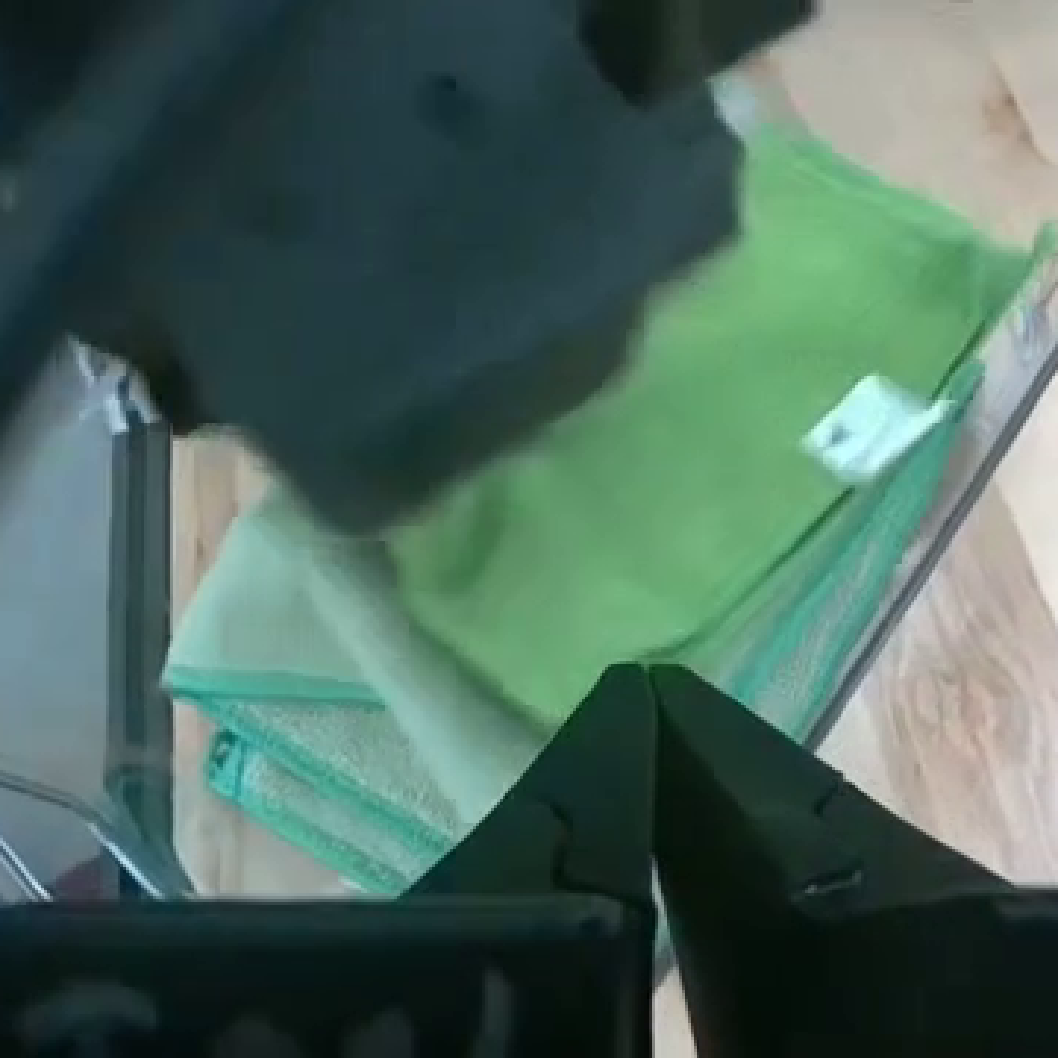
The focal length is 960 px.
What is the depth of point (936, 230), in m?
0.257
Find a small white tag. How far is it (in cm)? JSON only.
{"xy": [880, 421], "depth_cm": 23.3}
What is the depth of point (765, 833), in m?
0.066
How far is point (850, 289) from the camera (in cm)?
24.9
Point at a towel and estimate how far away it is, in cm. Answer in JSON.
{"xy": [527, 533], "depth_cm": 22.4}
